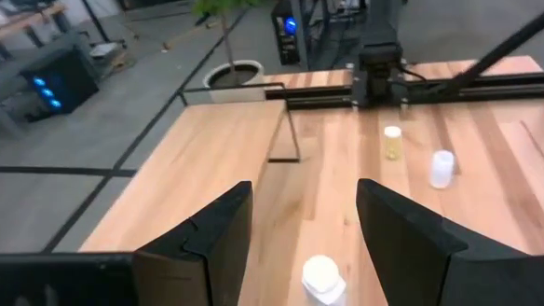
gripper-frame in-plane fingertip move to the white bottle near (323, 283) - right by 43mm / down by 208mm
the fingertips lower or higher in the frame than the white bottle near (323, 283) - higher
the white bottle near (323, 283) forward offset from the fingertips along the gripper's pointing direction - 165mm
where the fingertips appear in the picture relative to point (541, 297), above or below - above
